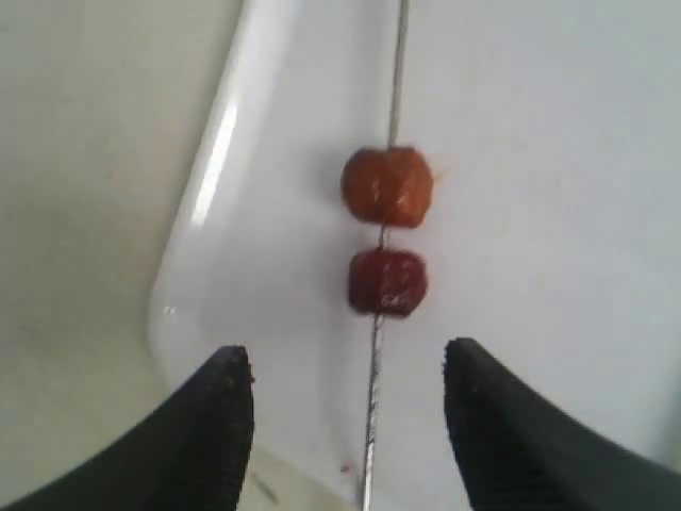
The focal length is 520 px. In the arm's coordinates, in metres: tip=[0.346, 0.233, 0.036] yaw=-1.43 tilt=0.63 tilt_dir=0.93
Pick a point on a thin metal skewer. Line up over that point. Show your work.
Thin metal skewer: pixel (396, 103)
Spot straight below the gripper: (414, 353)
Offset right in the picture ≈ -0.008 m
Offset up in the picture ≈ 0.083 m
Picture right, in the arm's axes = (cos(yaw), sin(yaw)) = (cos(-1.43), sin(-1.43)) = (0.140, -0.990)
Picture up, in the arm's axes = (-sin(yaw), cos(yaw)) = (0.990, 0.140)
Move = offset right * picture right + offset up * picture up = -0.008 * (0.140, -0.990) + 0.083 * (0.990, 0.140) = (0.081, 0.020) m
New position = tip + move = (0.346, 0.233) + (0.081, 0.020) = (0.427, 0.253) m
Distance to move = sqrt(0.081^2 + 0.020^2) = 0.083 m
Lined up before moving (within 0.02 m)? 0.083 >= 0.02, so no
